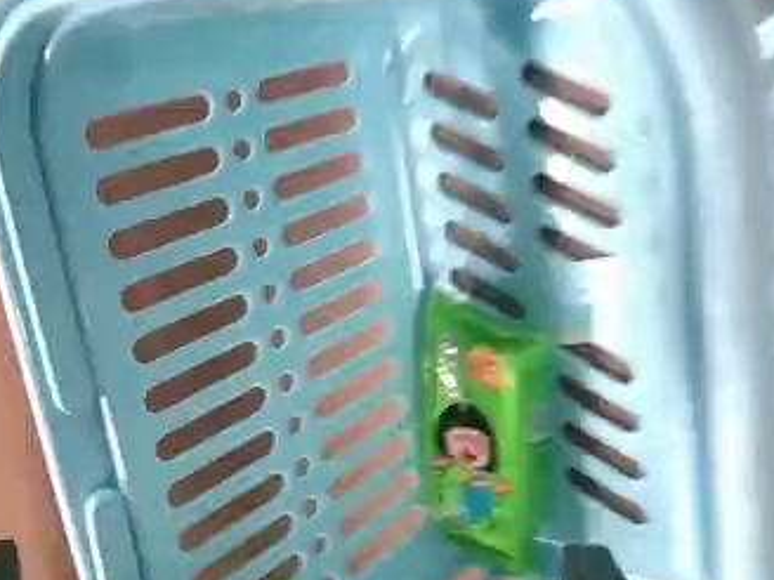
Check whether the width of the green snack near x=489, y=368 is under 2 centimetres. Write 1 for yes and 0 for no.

0

